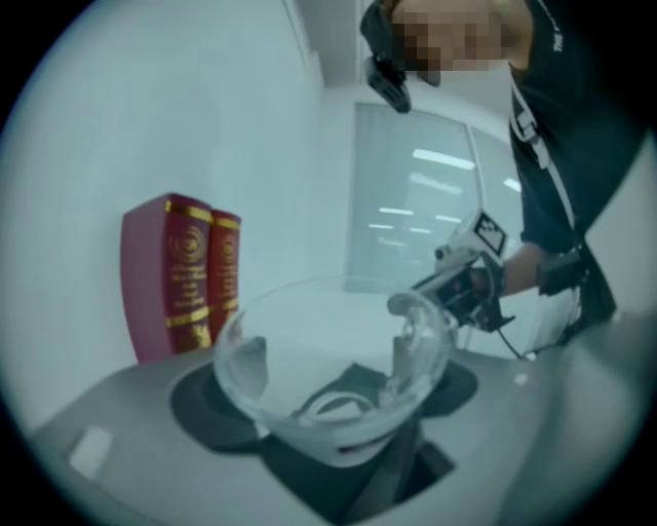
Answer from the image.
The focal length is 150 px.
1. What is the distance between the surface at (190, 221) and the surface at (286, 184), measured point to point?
63 cm
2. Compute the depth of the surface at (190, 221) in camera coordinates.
11 cm
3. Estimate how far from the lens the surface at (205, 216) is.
13 cm
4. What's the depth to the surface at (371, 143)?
101 cm
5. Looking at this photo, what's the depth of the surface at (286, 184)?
65 cm
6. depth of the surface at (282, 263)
72 cm
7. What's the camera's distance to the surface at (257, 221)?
48 cm
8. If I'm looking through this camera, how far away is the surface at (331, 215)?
104 cm
